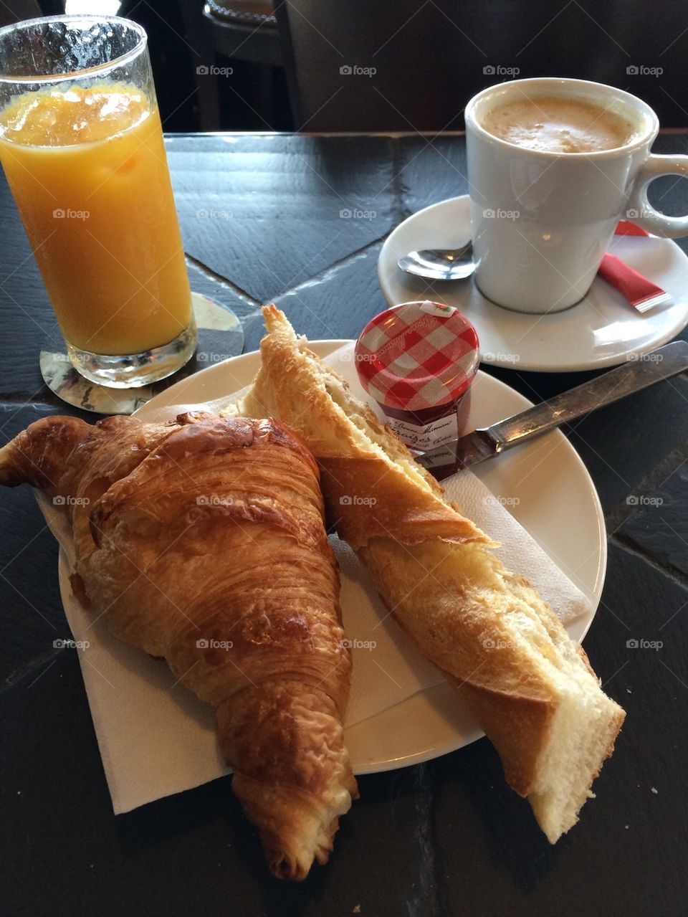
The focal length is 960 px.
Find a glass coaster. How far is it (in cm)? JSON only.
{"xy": [128, 401], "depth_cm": 41.0}
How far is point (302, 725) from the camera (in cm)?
27.7
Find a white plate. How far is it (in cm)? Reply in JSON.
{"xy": [536, 509], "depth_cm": 34.6}
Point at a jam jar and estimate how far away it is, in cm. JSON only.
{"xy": [421, 370], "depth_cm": 36.9}
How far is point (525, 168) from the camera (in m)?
0.388
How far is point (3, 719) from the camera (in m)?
0.318
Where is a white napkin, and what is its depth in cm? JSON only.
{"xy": [186, 730], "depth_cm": 29.5}
